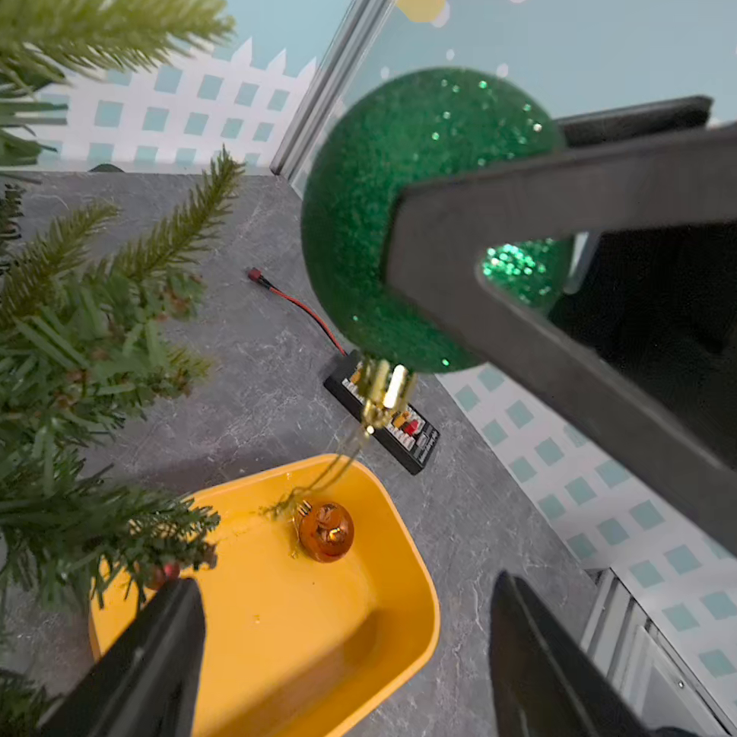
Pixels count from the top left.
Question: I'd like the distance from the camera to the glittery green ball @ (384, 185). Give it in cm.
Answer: 8.9 cm

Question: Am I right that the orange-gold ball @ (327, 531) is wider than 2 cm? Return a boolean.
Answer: true

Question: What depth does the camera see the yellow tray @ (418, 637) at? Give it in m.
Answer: 0.394 m

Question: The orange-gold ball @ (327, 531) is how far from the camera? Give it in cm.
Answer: 42.7 cm

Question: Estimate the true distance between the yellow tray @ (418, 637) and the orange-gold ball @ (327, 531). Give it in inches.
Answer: 4.1 in

